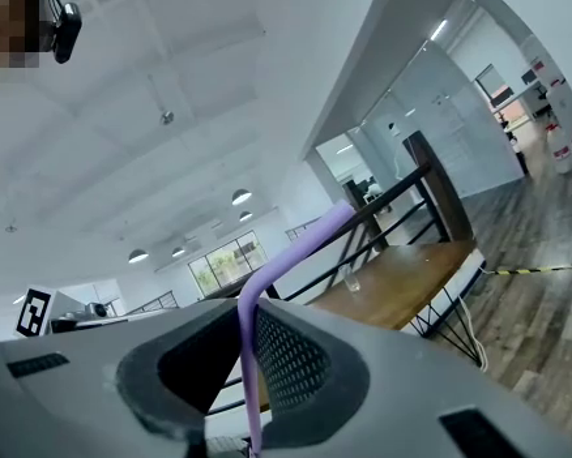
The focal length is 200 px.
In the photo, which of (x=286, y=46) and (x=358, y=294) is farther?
(x=286, y=46)

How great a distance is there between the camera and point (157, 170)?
365.0 centimetres

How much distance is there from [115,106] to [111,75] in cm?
52.3

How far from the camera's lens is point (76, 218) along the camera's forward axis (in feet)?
10.09

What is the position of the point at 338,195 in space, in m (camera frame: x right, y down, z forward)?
(1.104, -0.683, 4.059)

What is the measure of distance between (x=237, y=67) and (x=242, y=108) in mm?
1070

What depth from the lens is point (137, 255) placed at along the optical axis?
4.08 m

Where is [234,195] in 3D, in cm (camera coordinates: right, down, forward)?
(-121.6, -80.2, 450.2)

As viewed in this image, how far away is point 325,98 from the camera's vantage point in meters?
2.00

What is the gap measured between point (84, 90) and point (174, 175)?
3.06 m

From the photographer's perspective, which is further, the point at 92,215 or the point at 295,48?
the point at 92,215

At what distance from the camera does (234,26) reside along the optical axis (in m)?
1.73

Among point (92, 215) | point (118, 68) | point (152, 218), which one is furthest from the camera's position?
point (152, 218)

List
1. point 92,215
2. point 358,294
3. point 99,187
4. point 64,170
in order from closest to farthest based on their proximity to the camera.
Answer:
point 358,294, point 64,170, point 99,187, point 92,215

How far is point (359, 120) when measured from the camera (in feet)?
13.73

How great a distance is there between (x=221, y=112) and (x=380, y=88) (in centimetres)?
310.3

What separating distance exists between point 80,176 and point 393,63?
578.9 centimetres

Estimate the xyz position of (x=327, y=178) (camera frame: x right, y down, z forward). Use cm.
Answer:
(87.7, -104.4, 405.3)

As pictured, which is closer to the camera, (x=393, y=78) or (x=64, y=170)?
(x=64, y=170)

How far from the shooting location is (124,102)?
177.9cm

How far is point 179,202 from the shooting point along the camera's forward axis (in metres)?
5.31

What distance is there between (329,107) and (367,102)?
1.88 meters

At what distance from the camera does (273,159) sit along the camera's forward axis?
5.01m
